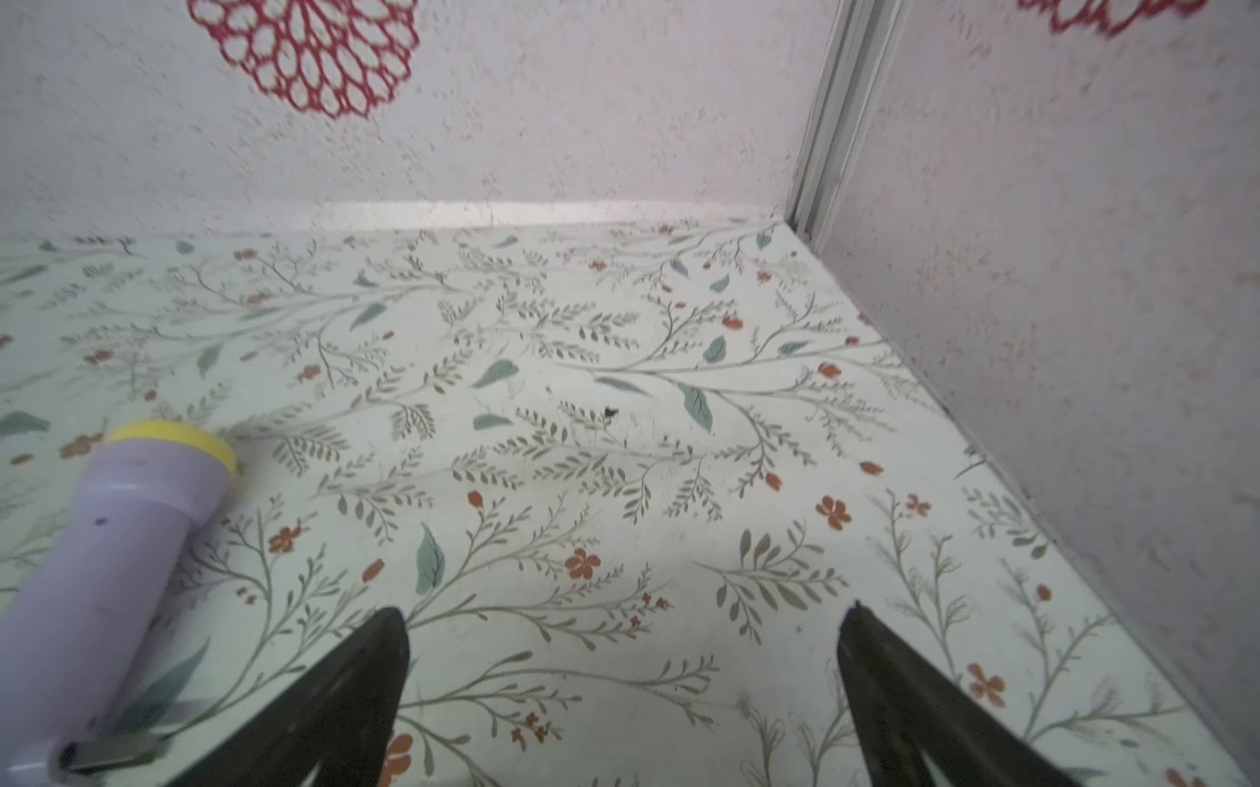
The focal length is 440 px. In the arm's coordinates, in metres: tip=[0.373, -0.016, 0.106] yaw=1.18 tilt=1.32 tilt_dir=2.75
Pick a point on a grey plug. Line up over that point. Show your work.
Grey plug: pixel (113, 749)
Going straight down, the gripper lands at: (624, 751)
Error right in the image ≈ -0.171 m
Error up in the image ≈ -0.003 m
Image right, in the arm's axes = (cos(yaw), sin(yaw)) = (cos(1.18), sin(1.18)) = (0.381, 0.925)
Image up, in the arm's axes = (-sin(yaw), cos(yaw)) = (-0.925, 0.381)
Move = error right × image right + error up × image up = -0.171 × (0.381, 0.925) + (-0.003) × (-0.925, 0.381) = (-0.062, -0.159) m
Target = tip + move = (0.373, -0.016) + (-0.062, -0.159) = (0.311, -0.175) m
Distance to move = √((-0.062)² + (-0.159)²) = 0.171 m
Lined up before moving (within 0.02 m)? 0.171 ≥ 0.02, so no
